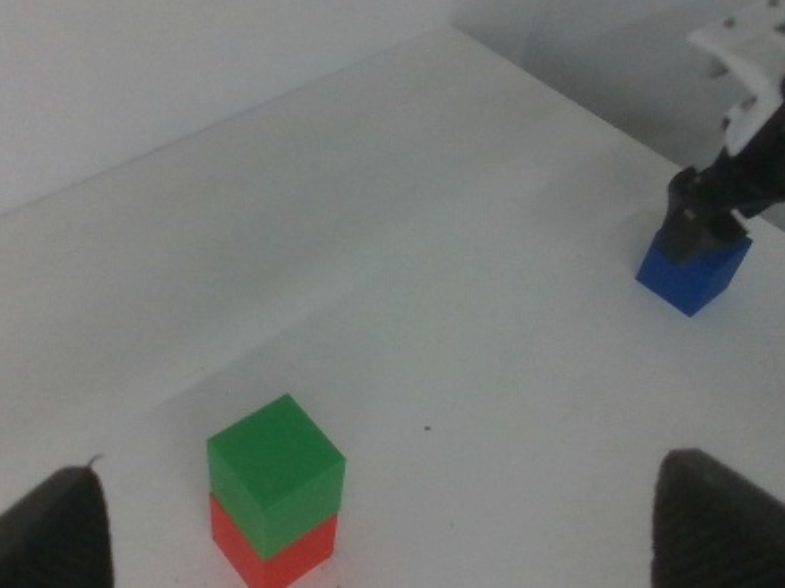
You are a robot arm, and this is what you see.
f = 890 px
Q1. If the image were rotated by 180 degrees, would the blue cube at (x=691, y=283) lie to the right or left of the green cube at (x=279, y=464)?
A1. left

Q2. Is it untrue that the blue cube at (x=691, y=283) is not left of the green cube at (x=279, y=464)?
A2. no

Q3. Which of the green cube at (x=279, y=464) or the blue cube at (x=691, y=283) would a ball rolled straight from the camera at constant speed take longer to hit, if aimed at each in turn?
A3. the blue cube

